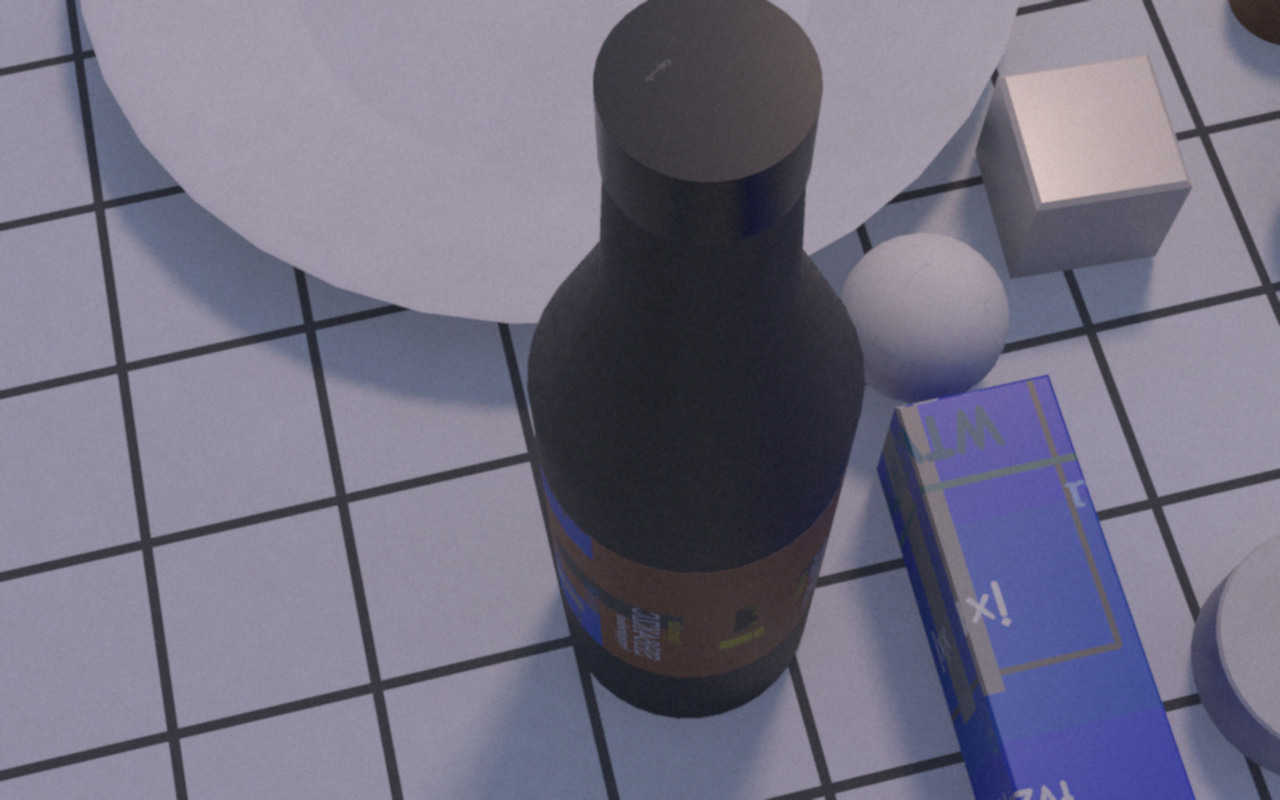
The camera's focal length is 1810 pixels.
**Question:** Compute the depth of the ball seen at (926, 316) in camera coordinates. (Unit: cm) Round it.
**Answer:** 43 cm

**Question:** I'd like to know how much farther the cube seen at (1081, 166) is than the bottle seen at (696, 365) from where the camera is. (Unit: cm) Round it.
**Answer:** 17 cm

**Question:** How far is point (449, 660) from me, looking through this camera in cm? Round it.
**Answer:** 44 cm

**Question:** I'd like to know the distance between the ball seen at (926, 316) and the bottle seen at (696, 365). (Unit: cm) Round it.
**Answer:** 17 cm

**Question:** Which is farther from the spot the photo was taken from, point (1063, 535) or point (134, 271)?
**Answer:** point (134, 271)

